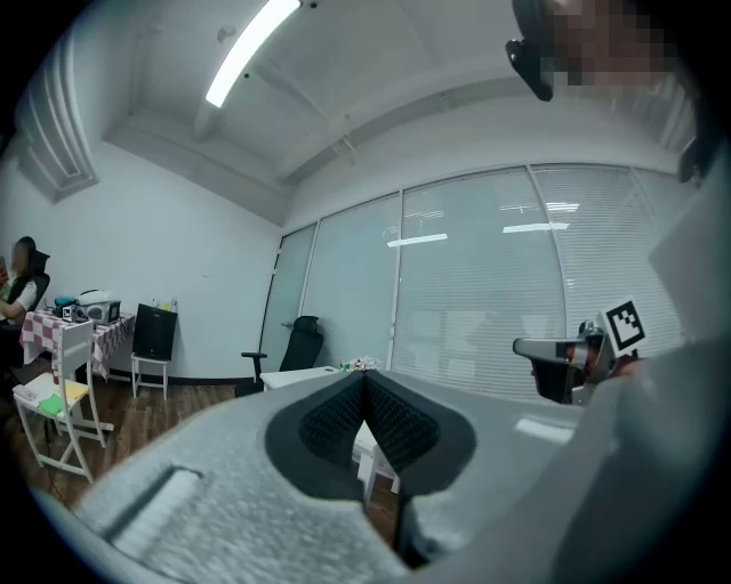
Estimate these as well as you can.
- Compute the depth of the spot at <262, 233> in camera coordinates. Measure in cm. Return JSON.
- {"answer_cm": 235.4}
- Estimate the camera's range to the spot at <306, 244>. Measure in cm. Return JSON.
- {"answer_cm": 211.8}
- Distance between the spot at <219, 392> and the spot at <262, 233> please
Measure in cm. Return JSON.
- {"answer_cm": 231.5}
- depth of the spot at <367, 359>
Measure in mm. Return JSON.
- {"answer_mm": 1005}
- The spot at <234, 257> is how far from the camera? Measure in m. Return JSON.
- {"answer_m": 2.028}
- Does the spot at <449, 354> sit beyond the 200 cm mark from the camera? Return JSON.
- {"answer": false}
